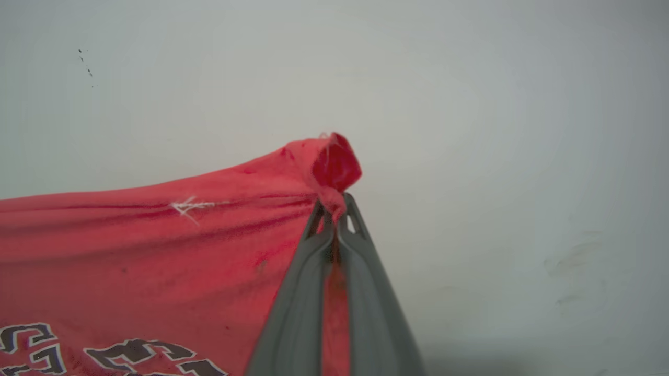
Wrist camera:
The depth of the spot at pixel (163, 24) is 32 cm.
